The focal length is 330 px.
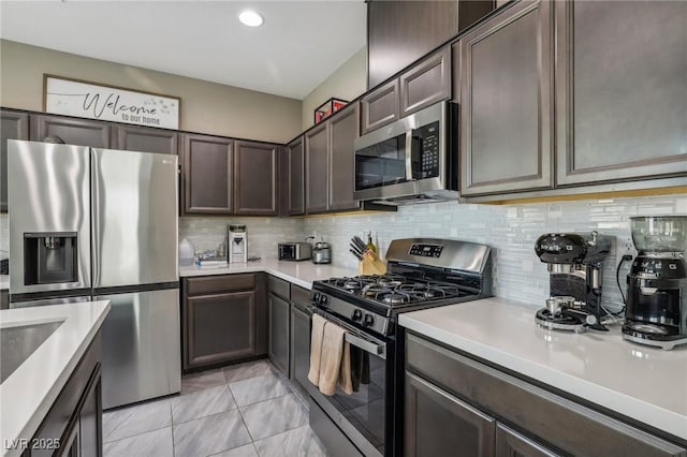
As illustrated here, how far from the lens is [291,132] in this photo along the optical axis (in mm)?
3963

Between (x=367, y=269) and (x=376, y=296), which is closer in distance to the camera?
(x=376, y=296)

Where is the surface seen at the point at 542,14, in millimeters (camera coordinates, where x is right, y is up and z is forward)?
(718, 772, 1207)

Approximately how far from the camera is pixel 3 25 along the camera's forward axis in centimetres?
257

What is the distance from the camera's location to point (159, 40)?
2.76 metres

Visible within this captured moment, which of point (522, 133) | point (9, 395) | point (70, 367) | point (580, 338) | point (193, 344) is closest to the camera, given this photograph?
point (9, 395)

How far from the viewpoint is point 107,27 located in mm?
2590

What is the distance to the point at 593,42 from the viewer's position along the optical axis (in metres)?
1.07

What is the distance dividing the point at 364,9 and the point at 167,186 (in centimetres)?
191

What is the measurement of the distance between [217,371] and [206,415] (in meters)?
0.67

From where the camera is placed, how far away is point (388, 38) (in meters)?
2.10

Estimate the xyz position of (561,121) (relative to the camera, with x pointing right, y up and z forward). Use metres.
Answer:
(0.75, 0.37, 1.15)

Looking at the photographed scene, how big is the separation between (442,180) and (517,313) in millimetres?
651

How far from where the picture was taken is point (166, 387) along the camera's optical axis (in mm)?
2469

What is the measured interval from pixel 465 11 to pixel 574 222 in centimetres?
114

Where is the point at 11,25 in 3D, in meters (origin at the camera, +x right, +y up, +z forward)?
(-2.55, 1.56, 2.57)

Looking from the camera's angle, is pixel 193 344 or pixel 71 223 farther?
pixel 193 344

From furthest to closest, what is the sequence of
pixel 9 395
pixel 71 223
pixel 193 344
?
pixel 193 344
pixel 71 223
pixel 9 395

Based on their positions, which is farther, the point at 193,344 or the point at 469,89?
the point at 193,344

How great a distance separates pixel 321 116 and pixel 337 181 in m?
1.09

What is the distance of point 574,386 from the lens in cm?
80

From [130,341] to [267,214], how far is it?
1610 millimetres

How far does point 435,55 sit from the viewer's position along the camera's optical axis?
5.40ft
